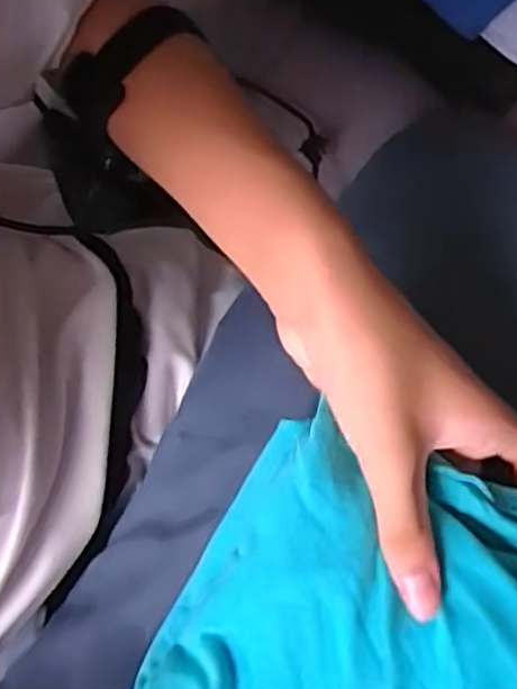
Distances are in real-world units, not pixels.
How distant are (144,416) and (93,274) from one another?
8.7cm

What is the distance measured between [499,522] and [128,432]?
215mm

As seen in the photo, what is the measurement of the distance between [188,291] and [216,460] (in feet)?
0.457

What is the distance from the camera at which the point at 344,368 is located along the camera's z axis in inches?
10.59

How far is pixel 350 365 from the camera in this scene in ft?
0.876

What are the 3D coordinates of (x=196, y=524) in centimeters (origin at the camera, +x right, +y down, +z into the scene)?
(-2.6, 7.9, 35.3)

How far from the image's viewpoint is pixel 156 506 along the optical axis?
1.240 feet

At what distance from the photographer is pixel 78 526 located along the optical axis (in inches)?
15.43

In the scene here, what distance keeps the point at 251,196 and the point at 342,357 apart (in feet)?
0.271

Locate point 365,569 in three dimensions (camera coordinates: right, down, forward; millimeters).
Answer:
(43, 81, 283)

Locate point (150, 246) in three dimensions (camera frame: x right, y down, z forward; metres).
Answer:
(-0.071, -0.070, 0.474)

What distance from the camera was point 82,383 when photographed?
16.06 inches

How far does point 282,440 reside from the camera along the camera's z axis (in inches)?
11.61

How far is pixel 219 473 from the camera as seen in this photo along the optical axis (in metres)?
0.359

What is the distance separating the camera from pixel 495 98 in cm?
51.8

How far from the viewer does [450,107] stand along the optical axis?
527 mm
